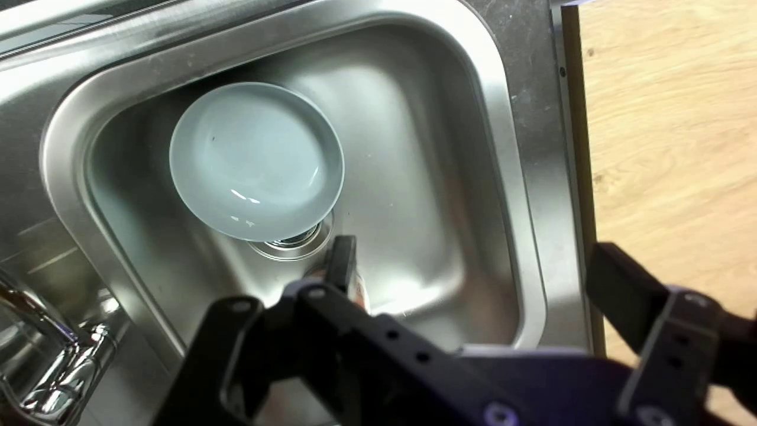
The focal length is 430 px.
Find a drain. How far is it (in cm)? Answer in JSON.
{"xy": [314, 243], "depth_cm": 57.3}
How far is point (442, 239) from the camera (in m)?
0.60
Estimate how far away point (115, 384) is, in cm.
49.0
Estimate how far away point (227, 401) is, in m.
0.08
